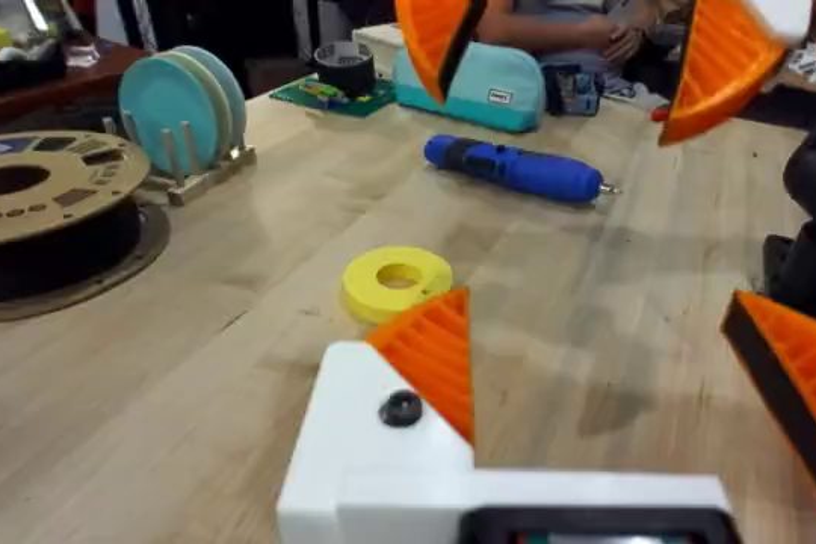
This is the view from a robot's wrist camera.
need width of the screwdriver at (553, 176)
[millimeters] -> 42 millimeters
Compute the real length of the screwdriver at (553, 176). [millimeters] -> 224 millimeters
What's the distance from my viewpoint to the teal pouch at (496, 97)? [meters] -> 0.753 meters
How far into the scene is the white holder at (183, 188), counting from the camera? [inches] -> 21.8 inches
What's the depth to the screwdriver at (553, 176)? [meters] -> 0.584 meters
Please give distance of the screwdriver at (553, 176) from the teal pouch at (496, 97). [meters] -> 0.225 meters
